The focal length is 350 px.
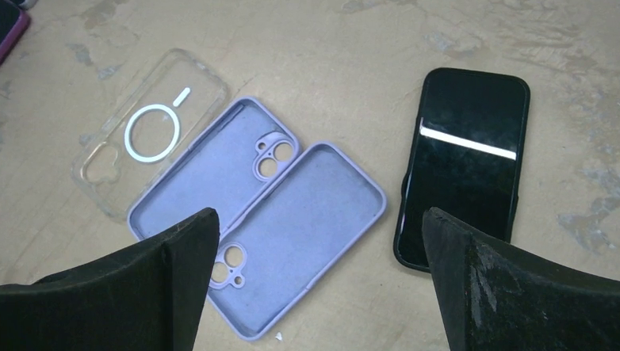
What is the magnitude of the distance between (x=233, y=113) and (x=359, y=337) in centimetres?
20.3

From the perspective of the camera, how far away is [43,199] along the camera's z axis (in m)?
0.33

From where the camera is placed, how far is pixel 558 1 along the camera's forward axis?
257 millimetres

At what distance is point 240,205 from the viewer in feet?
0.91

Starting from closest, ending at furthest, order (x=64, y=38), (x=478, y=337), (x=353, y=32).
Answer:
(x=478, y=337), (x=353, y=32), (x=64, y=38)

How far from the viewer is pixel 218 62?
0.32 meters

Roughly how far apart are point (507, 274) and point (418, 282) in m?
0.17

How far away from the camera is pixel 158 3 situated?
344 millimetres

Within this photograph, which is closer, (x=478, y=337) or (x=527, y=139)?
(x=478, y=337)

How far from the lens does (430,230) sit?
0.14 m

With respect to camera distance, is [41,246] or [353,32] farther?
[41,246]

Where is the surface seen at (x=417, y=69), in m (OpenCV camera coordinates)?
(0.086, -0.085, 0.272)

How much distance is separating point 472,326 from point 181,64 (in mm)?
316

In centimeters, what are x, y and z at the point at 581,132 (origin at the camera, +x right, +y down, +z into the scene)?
(19.4, -3.1, 23.5)

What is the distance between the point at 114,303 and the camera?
7.7 cm

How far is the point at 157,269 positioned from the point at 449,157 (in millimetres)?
208

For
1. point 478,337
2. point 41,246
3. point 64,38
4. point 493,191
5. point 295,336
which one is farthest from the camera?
point 64,38

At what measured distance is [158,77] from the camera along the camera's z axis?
0.33m

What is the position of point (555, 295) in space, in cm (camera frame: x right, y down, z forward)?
(4.7, 2.3, 6.3)

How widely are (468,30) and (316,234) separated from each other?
0.20 meters

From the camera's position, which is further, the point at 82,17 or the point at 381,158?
the point at 82,17

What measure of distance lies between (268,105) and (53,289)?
24.5cm

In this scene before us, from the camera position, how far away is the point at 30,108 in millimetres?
353
